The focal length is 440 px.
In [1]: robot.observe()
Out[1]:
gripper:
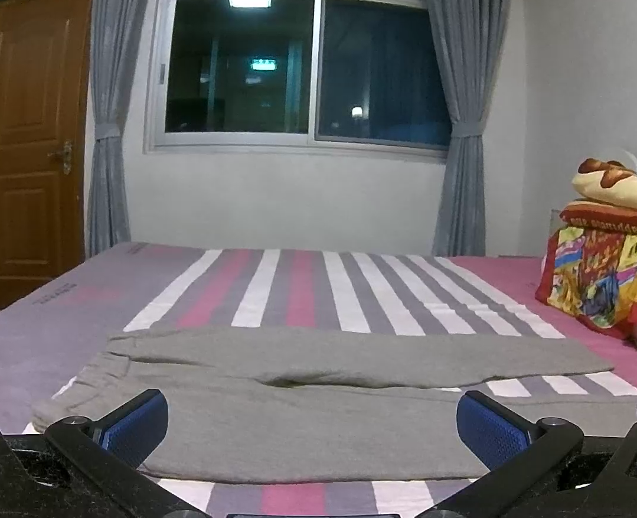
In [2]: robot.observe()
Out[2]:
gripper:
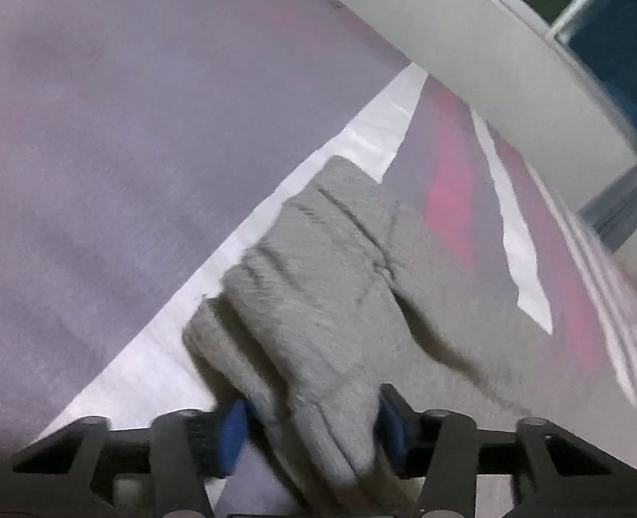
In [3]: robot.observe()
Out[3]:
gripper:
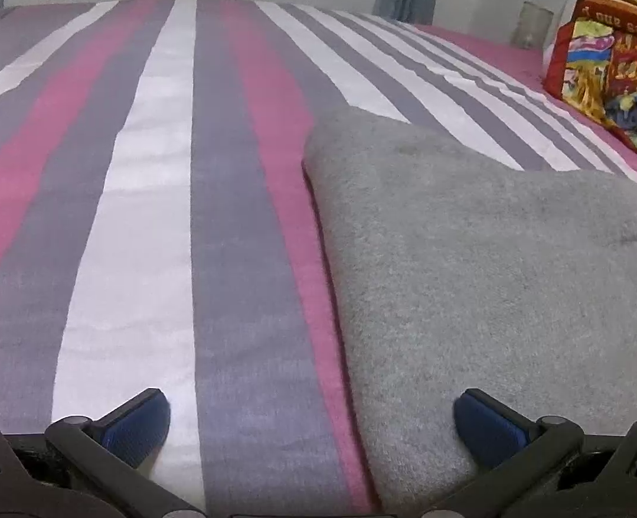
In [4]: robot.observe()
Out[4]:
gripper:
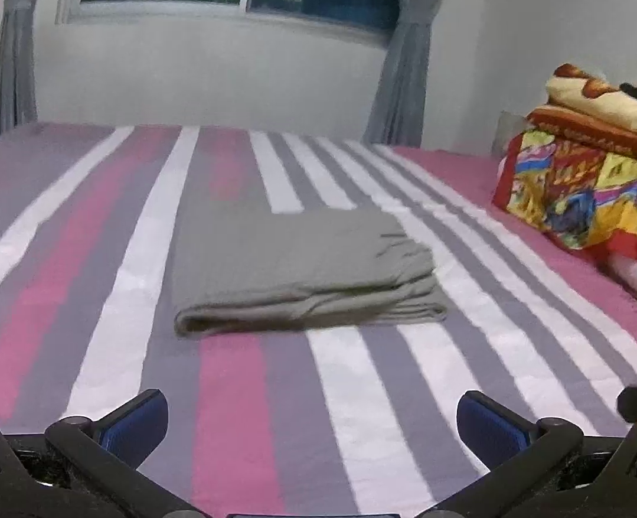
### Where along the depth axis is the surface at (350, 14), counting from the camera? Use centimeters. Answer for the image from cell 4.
Roughly 190 cm.

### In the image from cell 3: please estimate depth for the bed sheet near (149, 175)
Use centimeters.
Looks like 25 cm.

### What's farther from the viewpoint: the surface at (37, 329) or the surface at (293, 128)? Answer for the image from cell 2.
That's the surface at (293, 128).

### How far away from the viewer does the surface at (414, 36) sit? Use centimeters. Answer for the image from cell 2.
The camera is 161 cm from the surface at (414, 36).

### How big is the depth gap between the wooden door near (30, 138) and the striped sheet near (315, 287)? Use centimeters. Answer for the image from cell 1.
About 82 cm further away.

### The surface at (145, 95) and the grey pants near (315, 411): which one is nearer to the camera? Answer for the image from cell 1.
Should be the grey pants near (315, 411).

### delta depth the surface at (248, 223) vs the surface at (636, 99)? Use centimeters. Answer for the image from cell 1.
Estimated 88 cm.

